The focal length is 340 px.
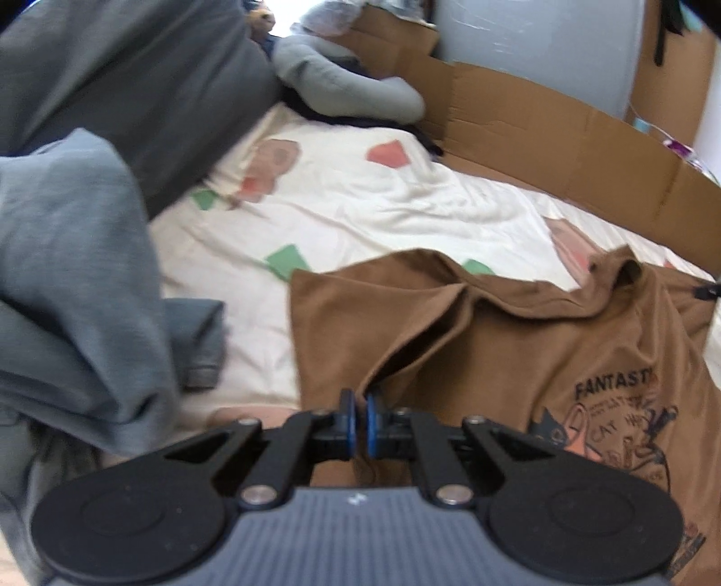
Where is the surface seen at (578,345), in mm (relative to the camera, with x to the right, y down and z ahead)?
(216, 31, 276)

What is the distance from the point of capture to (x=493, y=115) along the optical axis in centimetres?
56.8

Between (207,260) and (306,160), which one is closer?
(207,260)

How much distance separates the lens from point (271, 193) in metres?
0.43

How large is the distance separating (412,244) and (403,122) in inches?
11.87

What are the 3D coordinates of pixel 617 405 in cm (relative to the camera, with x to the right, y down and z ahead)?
(23.9, 8.4, 23.1)

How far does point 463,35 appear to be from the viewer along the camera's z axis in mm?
490

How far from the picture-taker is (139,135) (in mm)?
313

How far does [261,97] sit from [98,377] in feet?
1.56

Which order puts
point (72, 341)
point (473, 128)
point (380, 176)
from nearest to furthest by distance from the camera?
point (72, 341)
point (380, 176)
point (473, 128)

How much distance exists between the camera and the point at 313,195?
1.378 ft

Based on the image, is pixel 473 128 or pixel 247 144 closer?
pixel 247 144

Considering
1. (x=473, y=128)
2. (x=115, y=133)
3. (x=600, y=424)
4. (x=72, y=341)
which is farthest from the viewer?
(x=473, y=128)

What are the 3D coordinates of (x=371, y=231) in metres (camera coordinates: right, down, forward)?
(0.017, -0.097, 0.388)

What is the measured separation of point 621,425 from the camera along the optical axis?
8.52 inches

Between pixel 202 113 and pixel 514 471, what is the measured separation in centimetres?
50.1

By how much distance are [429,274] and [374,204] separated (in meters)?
0.15

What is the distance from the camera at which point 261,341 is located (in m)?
0.27

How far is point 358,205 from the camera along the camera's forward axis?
0.41 metres

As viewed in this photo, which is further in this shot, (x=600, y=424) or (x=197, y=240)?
(x=197, y=240)

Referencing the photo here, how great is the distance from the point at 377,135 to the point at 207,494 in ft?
1.71

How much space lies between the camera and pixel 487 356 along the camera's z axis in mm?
270

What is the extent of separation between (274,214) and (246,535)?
38.5 cm
